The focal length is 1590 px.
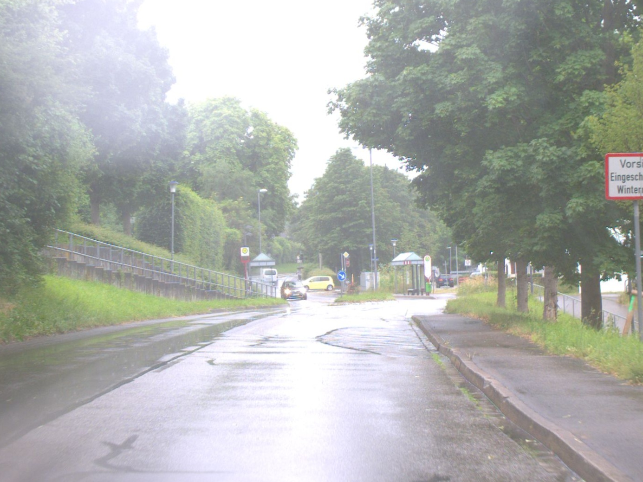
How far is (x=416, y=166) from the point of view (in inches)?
1282

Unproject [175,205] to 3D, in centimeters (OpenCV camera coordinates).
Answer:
(-726, -175, 7917)

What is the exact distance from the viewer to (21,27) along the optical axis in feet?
78.4

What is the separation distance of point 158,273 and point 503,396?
40020 mm

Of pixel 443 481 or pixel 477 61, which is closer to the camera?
pixel 443 481

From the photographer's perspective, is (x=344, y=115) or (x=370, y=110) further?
(x=344, y=115)

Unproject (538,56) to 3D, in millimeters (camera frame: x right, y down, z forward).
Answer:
(4100, -3474, 30237)

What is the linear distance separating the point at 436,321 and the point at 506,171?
712 cm

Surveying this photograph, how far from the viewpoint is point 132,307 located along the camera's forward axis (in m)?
39.8

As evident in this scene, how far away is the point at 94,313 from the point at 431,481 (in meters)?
24.4

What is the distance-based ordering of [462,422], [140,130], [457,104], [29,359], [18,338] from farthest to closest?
[140,130]
[457,104]
[29,359]
[18,338]
[462,422]

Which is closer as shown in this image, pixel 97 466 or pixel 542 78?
pixel 97 466

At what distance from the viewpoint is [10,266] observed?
102ft

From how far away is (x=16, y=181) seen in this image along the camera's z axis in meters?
27.9

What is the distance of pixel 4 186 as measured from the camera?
27879 millimetres

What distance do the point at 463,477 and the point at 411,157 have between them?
23549 millimetres

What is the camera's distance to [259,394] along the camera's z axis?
48.8ft

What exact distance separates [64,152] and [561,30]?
10.3 metres

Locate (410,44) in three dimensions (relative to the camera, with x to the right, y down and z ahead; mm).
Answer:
(1880, -4116, 33521)

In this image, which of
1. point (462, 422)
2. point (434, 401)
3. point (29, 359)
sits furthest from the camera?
point (29, 359)

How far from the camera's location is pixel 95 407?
1343 cm

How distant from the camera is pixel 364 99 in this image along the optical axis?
105ft

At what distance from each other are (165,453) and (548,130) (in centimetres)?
2074
